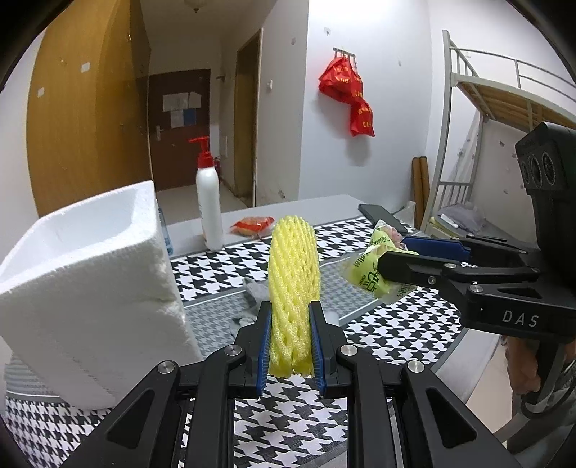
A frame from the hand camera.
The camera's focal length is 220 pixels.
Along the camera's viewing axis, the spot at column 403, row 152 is 178.2 centimetres out.
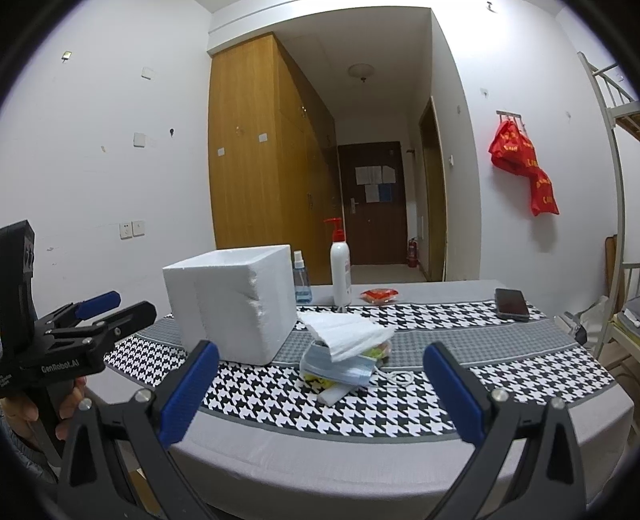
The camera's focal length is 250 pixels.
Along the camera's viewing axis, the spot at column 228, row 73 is 140.5 centimetres out.
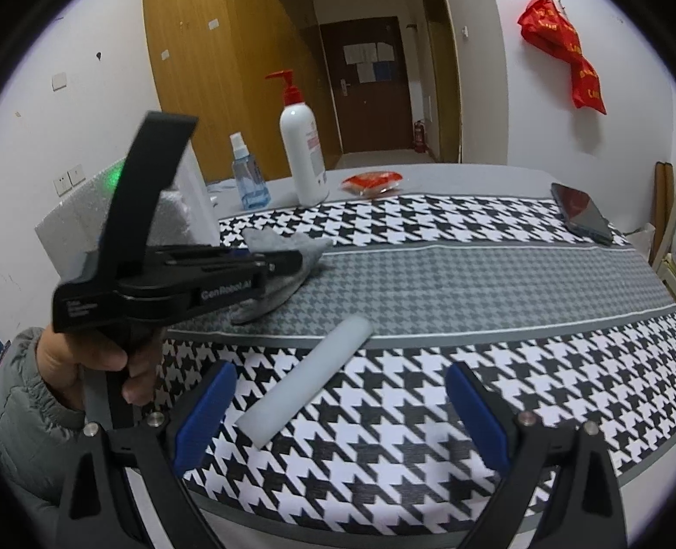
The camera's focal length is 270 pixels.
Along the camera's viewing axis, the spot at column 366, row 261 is 24.8 centimetres out.
